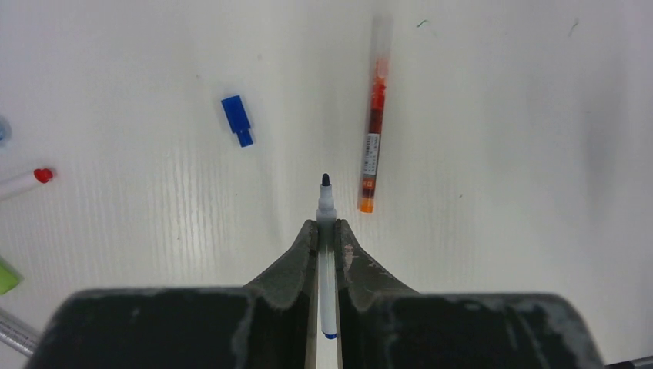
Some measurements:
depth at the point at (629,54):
28.6 cm
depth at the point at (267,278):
8.5 cm
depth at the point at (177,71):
21.8 cm
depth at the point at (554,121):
27.7 cm
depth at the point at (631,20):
28.4 cm
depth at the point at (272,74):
23.0 cm
